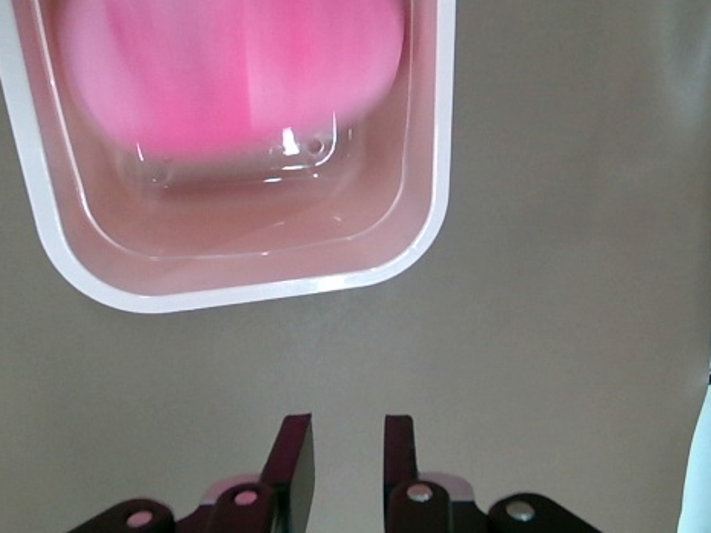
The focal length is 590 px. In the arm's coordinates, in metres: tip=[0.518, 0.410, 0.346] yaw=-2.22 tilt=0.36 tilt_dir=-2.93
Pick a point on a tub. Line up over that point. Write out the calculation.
Tub: at (431, 171)
Going straight down, the gripper lands at: (252, 171)
Gap right in the picture ~ 0.101 m
Gap up in the picture ~ 0.021 m
Picture right, in the arm's axes = (cos(yaw), sin(yaw)) = (cos(-2.22), sin(-2.22)) = (-0.605, -0.797)
Picture up, in the arm's axes = (-sin(yaw), cos(yaw)) = (0.797, -0.605)
Move = gap right * picture right + gap up * picture up = 0.101 * (-0.605, -0.797) + 0.021 * (0.797, -0.605) = (-0.044, -0.093) m
New position = tip + move = (0.518, 0.410) + (-0.044, -0.093) = (0.474, 0.317) m
Distance to move = sqrt((-0.044)**2 + (-0.093)**2) = 0.103 m
Lined up before moving (within 0.02 m)? 0.103 >= 0.02, so no
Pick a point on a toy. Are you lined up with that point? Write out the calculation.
Toy: at (233, 32)
Going straight down, the gripper lands at: (252, 171)
Gap right in the picture ~ -0.011 m
Gap up in the picture ~ 0.106 m
Picture right, in the arm's axes = (cos(yaw), sin(yaw)) = (cos(-2.22), sin(-2.22)) = (-0.605, -0.797)
Picture up, in the arm's axes = (-sin(yaw), cos(yaw)) = (0.797, -0.605)
Move = gap right * picture right + gap up * picture up = -0.011 * (-0.605, -0.797) + 0.106 * (0.797, -0.605) = (0.091, -0.055) m
New position = tip + move = (0.518, 0.410) + (0.091, -0.055) = (0.609, 0.355) m
Distance to move = sqrt(0.091**2 + (-0.055)**2) = 0.106 m
Lined up (within 0.02 m)? 0.106 >= 0.02, so no
